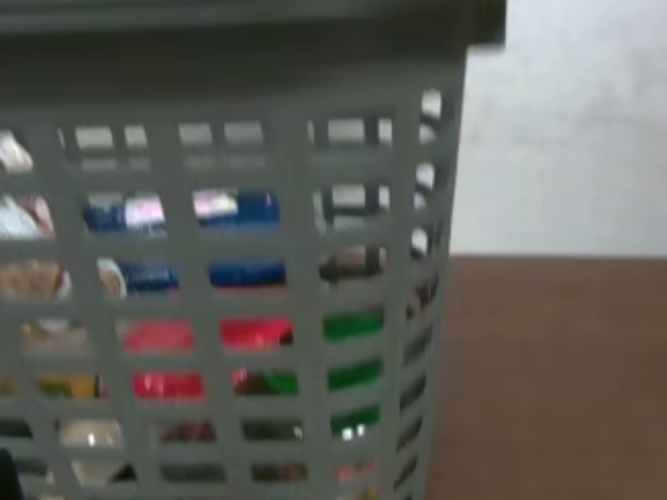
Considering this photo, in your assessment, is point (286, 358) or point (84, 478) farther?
point (84, 478)

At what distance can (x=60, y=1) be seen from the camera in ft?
0.54

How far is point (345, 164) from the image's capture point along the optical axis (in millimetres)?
196

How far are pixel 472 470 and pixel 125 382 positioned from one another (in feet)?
0.73

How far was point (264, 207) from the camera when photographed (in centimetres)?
21.2

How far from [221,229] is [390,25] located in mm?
81

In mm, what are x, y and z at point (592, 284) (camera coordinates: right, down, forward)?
(230, 31, 572)

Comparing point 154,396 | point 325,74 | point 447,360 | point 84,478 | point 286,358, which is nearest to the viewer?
point 325,74

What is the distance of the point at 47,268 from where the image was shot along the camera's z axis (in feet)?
0.77

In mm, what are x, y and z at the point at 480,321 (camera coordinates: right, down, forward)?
(120, 58, 534)

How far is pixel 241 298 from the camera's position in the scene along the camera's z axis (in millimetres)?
222

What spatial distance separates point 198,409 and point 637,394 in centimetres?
31.3

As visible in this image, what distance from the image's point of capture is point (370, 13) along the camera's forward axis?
158 mm

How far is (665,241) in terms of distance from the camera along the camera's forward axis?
0.61 m

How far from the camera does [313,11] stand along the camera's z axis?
0.16 meters

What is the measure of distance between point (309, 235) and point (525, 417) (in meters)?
0.28

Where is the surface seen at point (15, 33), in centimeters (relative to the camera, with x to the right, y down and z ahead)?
(-8.1, -5.5, 17.3)

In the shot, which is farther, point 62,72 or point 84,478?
point 84,478

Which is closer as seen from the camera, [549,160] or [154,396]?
[154,396]

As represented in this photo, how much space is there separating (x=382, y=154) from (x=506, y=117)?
422 mm

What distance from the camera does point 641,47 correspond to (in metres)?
0.54

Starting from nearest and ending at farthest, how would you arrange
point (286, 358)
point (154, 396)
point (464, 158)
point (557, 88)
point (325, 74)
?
point (325, 74) → point (286, 358) → point (154, 396) → point (557, 88) → point (464, 158)
